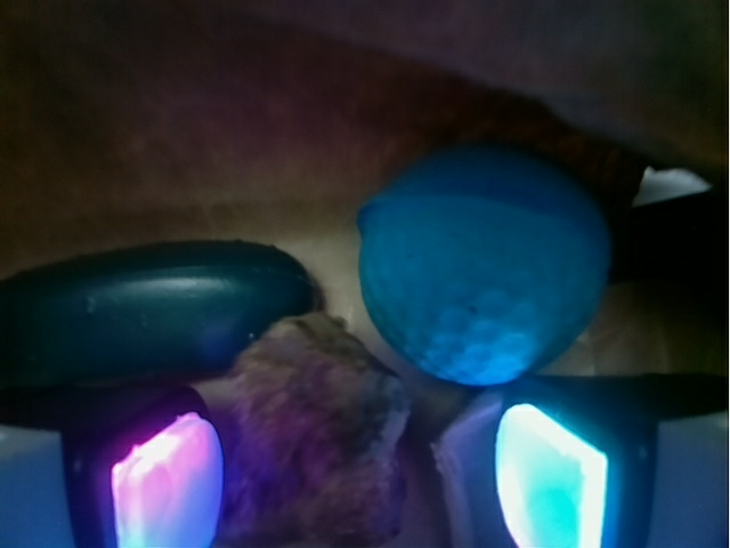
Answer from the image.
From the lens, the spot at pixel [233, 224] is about 0.078 m away.
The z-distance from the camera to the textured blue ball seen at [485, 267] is 0.051 m.
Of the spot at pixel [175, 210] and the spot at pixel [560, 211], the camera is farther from the spot at pixel [175, 210].
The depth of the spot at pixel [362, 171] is 0.074 m.
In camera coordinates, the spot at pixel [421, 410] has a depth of 0.078 m.
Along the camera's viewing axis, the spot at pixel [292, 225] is 0.078 m out.
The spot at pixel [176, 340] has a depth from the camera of 0.063 m.
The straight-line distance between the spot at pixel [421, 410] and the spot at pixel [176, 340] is 0.050 m.
